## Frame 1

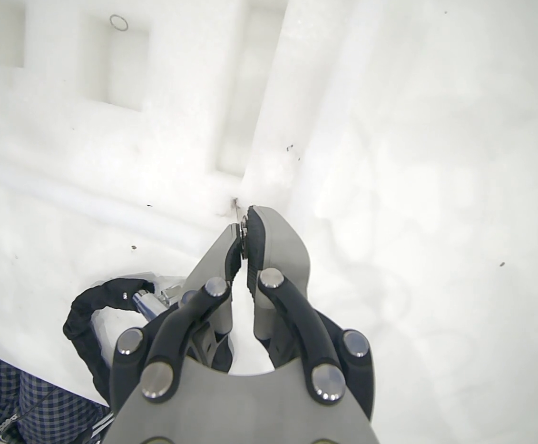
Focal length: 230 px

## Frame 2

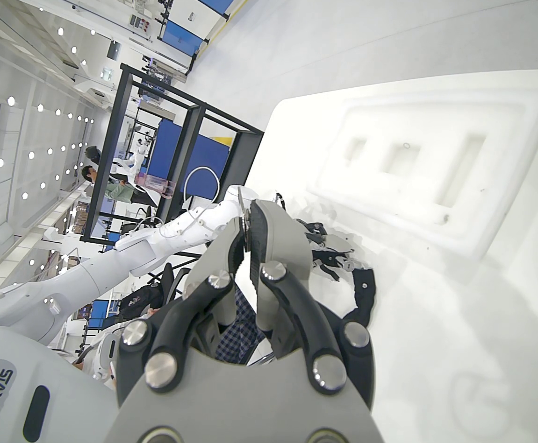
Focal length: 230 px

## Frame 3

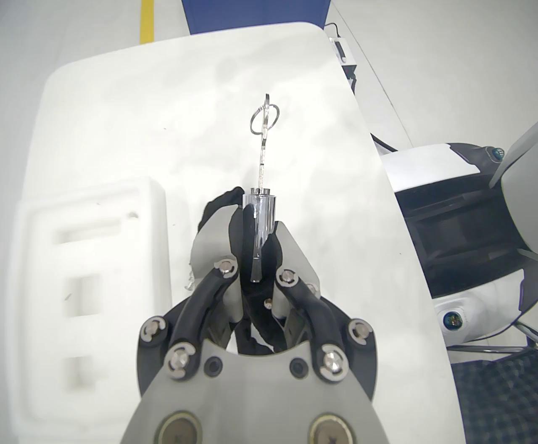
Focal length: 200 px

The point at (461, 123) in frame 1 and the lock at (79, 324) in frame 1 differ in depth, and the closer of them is the point at (461, 123) in frame 1.
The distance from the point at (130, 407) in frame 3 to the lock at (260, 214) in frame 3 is 26.4 cm.
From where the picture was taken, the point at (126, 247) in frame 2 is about 51.3 cm away.
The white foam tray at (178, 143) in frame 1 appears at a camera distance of 14.1 cm.
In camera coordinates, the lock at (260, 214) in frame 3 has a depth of 10.7 cm.
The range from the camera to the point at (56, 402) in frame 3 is 20.1 cm.
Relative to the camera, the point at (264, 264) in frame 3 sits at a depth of 10.4 cm.
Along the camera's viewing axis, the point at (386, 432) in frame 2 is 31.5 cm out.
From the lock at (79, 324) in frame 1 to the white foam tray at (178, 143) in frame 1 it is 23.0 cm.
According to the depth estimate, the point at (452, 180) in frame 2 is 29.7 cm from the camera.
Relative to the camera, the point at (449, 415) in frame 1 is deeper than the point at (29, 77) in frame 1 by 10.7 cm.
